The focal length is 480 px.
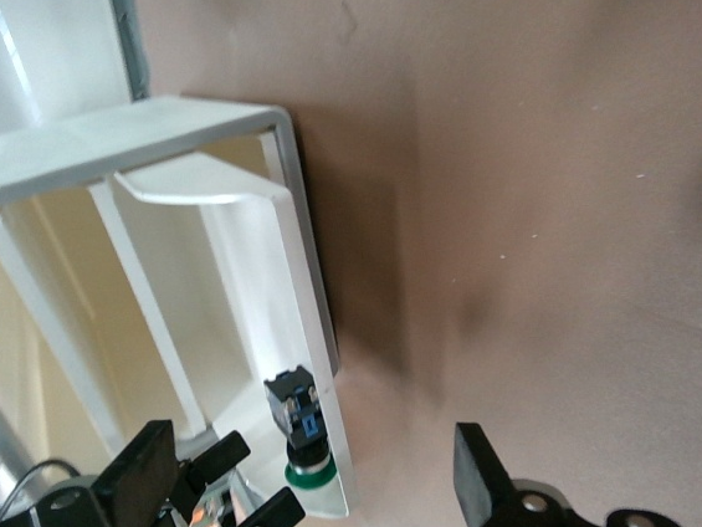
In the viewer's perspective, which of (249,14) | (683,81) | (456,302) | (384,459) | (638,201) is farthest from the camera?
(384,459)

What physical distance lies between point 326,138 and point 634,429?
0.888 ft

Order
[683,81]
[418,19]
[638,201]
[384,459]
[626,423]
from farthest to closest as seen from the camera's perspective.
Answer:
[384,459]
[418,19]
[626,423]
[638,201]
[683,81]

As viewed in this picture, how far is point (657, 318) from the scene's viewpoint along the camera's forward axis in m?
0.196

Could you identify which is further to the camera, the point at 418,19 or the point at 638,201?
the point at 418,19

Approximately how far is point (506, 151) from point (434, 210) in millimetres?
68

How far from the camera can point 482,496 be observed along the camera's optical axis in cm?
12.0

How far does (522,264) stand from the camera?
247mm

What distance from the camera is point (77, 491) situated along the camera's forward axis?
0.352ft

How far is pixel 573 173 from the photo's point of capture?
20.5cm

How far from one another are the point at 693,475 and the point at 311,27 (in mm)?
334

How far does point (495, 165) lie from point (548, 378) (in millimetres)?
117

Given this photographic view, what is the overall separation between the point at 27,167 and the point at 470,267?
30.2 cm

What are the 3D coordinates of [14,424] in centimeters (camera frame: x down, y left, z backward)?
(12.3, 25.7, -36.0)

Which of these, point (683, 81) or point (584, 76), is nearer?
point (683, 81)

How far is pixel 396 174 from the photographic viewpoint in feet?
1.015

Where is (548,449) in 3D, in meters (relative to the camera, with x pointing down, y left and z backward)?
(0.108, -0.114, -0.278)

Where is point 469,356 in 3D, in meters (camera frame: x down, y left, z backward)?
(0.060, -0.076, -0.312)

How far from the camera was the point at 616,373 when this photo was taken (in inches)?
8.69

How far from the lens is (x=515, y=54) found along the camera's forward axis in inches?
8.23

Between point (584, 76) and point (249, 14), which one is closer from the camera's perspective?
point (584, 76)

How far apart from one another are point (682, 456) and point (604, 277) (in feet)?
0.276

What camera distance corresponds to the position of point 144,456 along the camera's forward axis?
126 mm
